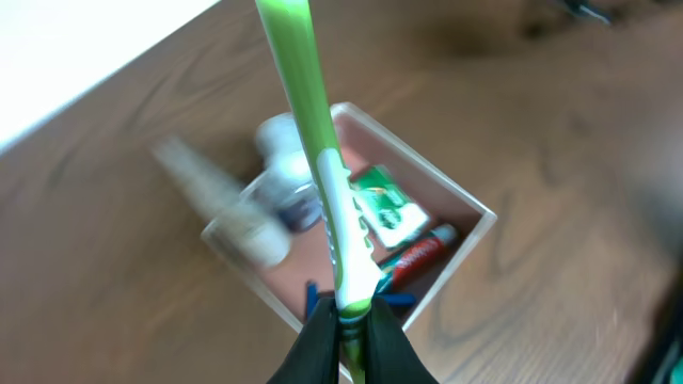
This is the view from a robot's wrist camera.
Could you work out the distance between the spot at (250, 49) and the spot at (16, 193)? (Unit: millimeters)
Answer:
367 millimeters
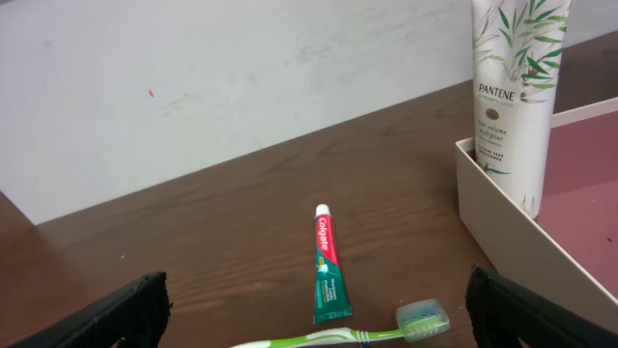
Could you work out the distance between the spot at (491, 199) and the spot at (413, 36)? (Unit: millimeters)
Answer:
417 millimeters
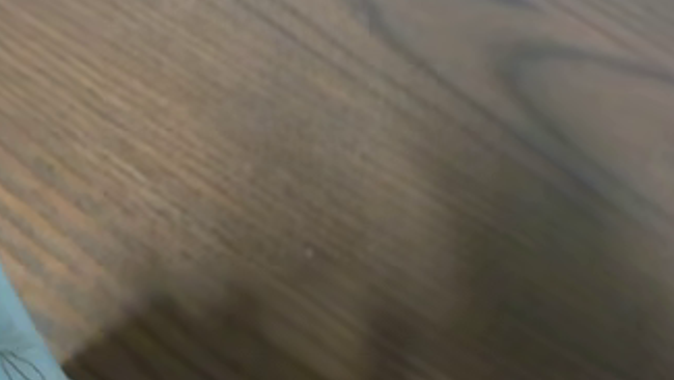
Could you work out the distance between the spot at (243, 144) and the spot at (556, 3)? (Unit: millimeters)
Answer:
187 millimeters
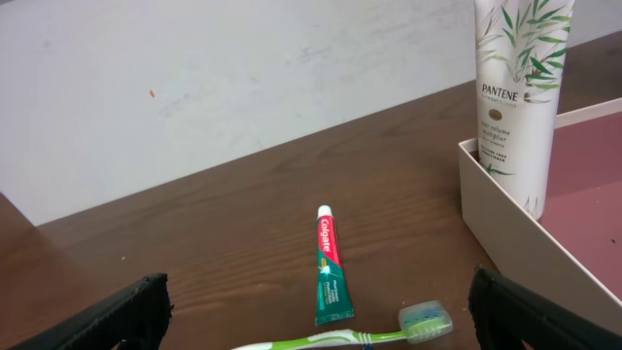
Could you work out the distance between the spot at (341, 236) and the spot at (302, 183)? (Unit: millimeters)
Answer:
142 millimeters
